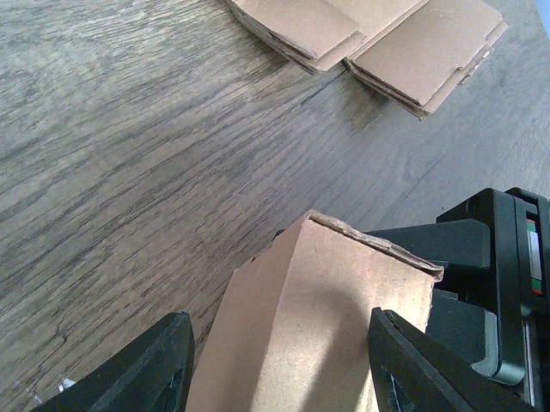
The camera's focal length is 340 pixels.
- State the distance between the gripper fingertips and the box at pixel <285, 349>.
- Approximately 0.6 cm.
